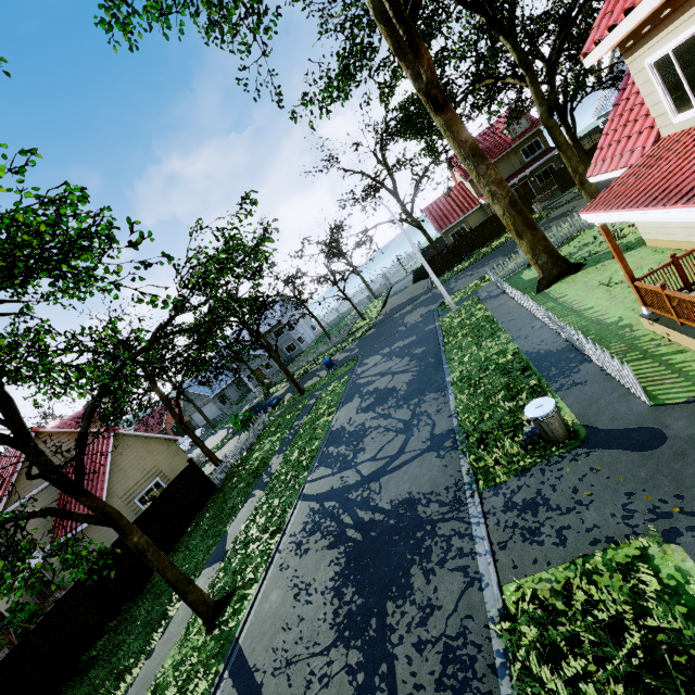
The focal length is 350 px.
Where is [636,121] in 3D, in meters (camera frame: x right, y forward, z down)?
(8.43, 10.12, -6.59)

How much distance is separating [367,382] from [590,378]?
13102 mm

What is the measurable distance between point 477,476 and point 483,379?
4506 mm

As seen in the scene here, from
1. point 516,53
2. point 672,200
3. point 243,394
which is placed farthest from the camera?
point 243,394

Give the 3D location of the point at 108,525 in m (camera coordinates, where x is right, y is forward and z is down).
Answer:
(-6.59, 9.56, 4.89)

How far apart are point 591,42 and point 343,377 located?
21.0m

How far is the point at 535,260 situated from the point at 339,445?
39.5 feet

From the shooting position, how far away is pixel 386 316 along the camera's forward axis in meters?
36.8

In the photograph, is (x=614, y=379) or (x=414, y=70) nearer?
(x=614, y=379)

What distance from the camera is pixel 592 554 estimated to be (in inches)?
214

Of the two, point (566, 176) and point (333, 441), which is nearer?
point (333, 441)

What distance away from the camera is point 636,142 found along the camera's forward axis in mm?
9836

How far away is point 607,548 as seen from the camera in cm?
536

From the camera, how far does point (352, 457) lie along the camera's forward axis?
13.7 metres

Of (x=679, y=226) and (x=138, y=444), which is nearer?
(x=679, y=226)

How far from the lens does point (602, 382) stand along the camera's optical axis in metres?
8.41

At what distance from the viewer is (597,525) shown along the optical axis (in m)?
5.74

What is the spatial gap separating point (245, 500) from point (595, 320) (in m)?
16.1

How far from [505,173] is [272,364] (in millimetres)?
38031

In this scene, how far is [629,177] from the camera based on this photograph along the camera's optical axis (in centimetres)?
754

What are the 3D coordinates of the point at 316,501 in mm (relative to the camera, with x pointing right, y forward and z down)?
(-1117, 12539, 5545)

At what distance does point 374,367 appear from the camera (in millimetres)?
22797

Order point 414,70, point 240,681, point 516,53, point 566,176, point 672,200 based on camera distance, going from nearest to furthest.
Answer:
point 672,200 < point 240,681 < point 414,70 < point 516,53 < point 566,176
